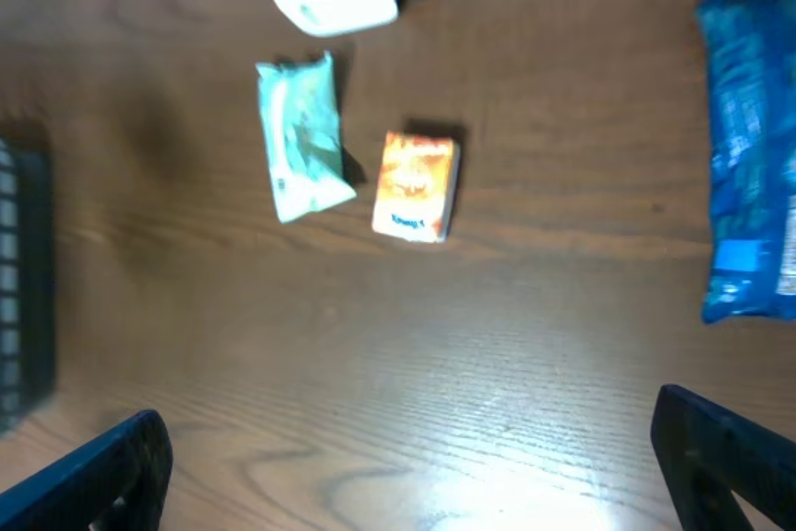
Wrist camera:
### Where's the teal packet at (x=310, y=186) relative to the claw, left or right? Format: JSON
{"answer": "left"}

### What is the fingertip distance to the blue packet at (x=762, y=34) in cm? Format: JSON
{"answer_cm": 29.9}

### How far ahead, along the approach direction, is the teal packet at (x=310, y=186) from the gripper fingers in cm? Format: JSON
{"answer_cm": 30.3}

